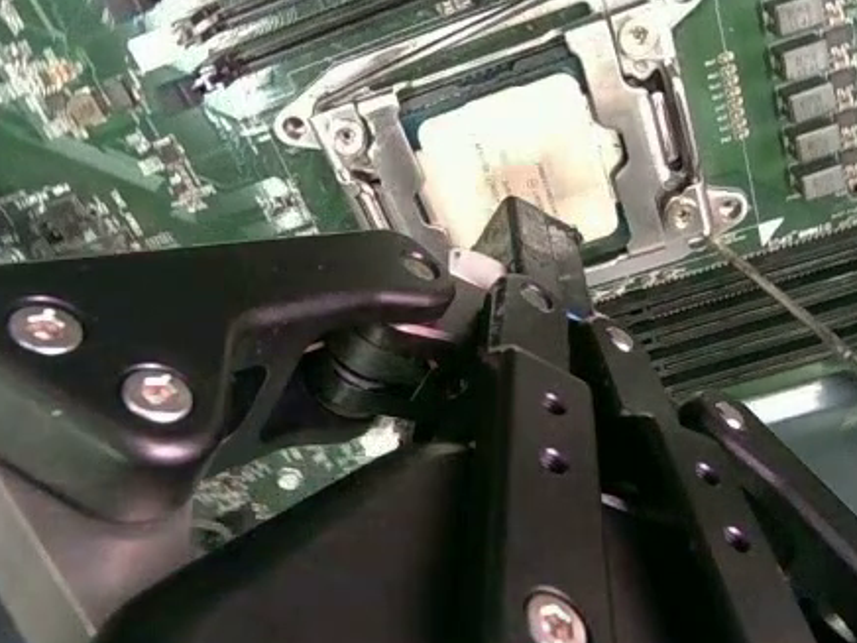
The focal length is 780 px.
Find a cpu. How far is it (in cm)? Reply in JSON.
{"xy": [508, 166], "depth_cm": 18.3}
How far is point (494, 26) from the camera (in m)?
0.174
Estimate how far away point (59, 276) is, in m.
0.079
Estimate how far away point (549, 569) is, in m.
0.070
